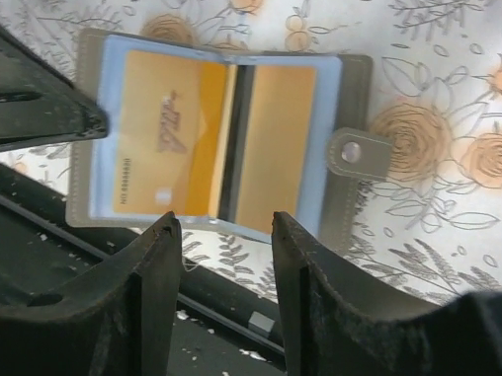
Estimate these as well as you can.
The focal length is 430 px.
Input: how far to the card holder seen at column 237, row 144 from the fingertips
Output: approximately 8.3 cm
